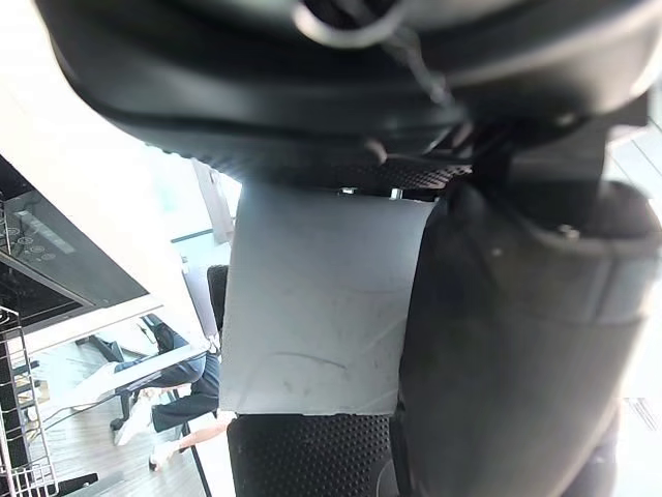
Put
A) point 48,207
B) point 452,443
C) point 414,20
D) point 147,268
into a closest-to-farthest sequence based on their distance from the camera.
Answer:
point 414,20, point 452,443, point 48,207, point 147,268

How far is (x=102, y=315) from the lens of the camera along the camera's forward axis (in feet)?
2.33

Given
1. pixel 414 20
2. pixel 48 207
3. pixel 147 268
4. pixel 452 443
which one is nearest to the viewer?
pixel 414 20

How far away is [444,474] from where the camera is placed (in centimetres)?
6.3

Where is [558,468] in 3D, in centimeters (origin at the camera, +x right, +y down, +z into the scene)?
(3.8, 3.6, 5.5)

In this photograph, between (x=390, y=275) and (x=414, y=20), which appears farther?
(x=390, y=275)

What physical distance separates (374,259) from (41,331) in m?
0.87

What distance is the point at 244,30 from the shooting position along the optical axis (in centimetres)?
3.9

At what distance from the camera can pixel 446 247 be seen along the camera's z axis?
0.187ft

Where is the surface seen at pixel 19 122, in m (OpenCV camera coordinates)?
(-0.275, -0.119, 0.255)

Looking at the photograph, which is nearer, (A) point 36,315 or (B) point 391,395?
(B) point 391,395

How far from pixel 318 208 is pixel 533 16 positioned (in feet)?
0.17

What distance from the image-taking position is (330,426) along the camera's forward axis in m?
0.11

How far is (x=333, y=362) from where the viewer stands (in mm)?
76

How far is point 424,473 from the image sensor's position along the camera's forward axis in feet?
0.22

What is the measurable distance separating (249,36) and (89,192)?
1.464ft

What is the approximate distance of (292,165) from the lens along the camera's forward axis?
0.06m

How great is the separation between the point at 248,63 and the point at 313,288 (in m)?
0.05

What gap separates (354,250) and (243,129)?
38mm

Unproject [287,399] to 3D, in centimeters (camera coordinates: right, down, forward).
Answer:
(-1.5, 3.4, 7.7)

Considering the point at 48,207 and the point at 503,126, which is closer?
the point at 503,126

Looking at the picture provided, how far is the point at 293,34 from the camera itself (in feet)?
0.13

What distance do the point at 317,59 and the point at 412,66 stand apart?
0.49 inches
